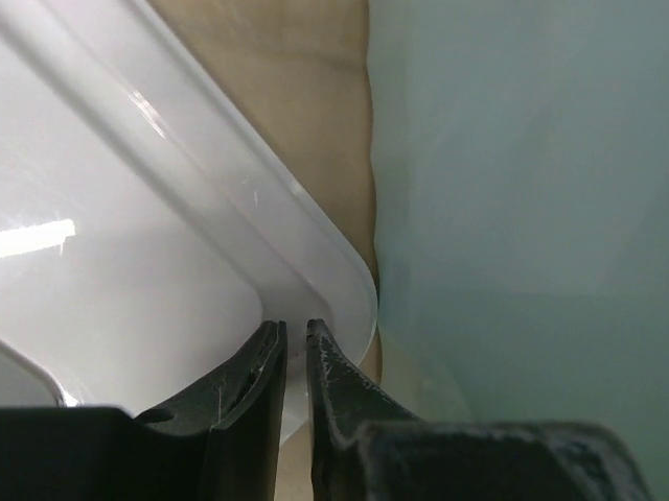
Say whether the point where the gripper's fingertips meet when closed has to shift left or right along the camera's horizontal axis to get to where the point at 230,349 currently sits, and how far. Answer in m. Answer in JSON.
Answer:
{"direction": "left", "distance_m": 0.023}

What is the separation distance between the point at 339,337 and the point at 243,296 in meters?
0.038

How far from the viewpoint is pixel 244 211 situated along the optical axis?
0.142 meters

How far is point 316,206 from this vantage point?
14.7 cm

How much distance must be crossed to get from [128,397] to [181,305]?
0.037 meters

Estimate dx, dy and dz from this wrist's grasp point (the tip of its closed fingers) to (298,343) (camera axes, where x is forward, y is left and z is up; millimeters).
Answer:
(10, 0, -6)

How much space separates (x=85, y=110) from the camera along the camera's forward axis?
123 millimetres

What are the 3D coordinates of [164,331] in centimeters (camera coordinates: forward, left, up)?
(14.7, 5.7, -2.7)

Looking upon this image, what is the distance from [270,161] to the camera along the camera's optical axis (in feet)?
0.459

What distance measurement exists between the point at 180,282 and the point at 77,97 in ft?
0.201

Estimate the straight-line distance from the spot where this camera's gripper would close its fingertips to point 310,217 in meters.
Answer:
0.037

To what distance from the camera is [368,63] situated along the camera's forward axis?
141mm

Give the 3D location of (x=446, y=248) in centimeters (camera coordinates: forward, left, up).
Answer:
(15.9, -3.9, 0.1)

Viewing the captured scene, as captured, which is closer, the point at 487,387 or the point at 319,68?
the point at 319,68

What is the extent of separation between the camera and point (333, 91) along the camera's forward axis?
139 millimetres

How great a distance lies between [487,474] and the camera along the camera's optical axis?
0.031 metres

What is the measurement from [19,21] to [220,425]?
0.117m

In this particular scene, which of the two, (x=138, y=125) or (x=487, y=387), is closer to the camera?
(x=138, y=125)

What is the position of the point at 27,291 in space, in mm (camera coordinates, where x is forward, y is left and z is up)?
(131, 93, -12)

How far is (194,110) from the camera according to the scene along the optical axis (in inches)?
5.16

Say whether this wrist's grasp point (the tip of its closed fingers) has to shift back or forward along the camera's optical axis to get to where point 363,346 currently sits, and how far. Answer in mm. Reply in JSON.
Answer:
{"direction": "forward", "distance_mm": 19}

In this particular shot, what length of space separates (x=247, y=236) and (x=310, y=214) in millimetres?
22

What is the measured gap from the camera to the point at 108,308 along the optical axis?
0.457 ft

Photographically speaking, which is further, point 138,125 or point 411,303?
point 411,303

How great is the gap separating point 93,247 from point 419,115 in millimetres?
111
